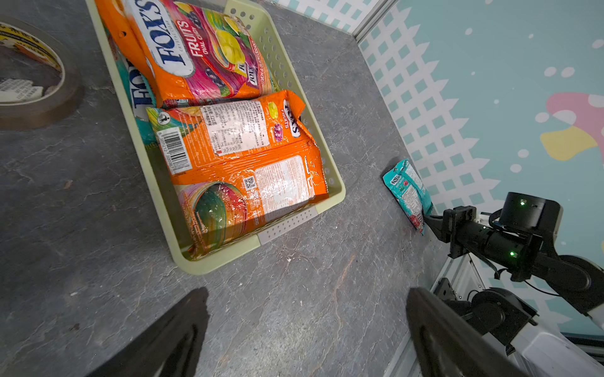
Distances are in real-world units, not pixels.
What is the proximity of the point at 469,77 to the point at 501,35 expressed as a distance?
9.9 centimetres

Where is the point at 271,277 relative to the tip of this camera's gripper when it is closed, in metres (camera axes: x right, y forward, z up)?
(-0.043, 0.181, -0.066)

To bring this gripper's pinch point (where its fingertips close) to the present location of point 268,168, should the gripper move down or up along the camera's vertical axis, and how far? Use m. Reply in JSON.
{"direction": "up", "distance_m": 0.065}

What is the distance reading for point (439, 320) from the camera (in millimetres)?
74

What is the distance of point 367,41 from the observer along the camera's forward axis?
775 millimetres

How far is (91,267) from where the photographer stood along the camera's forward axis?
0.606 feet

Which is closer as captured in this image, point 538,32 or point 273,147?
point 273,147

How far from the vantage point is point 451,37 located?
595 mm

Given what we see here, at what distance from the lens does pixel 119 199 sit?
211 millimetres

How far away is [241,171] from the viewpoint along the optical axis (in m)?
0.212

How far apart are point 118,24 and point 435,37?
29.61 inches

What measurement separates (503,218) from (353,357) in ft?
1.115

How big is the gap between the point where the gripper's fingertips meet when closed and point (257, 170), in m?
0.149

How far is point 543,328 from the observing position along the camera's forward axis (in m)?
0.341

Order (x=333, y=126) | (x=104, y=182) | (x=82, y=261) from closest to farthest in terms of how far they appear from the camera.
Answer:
(x=82, y=261)
(x=104, y=182)
(x=333, y=126)

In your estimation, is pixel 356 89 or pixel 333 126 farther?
pixel 356 89

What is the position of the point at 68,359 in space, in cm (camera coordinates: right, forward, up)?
(-18.1, 16.2, -12.7)

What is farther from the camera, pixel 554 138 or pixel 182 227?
pixel 554 138

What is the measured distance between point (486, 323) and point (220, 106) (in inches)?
20.87

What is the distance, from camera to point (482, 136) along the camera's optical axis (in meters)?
0.584

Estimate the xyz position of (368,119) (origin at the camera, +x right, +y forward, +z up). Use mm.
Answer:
(174, 579, 161)

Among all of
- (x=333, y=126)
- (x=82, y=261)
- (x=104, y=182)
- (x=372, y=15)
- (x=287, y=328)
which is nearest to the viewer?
(x=82, y=261)

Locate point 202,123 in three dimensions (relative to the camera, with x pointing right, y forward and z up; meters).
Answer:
(-0.095, 0.195, 0.051)

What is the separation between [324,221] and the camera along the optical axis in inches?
14.17

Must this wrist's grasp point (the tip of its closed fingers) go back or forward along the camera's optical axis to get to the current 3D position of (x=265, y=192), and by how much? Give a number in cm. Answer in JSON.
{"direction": "forward", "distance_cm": 13.0}

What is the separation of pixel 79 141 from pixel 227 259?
0.189 m

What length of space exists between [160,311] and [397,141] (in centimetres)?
65.0
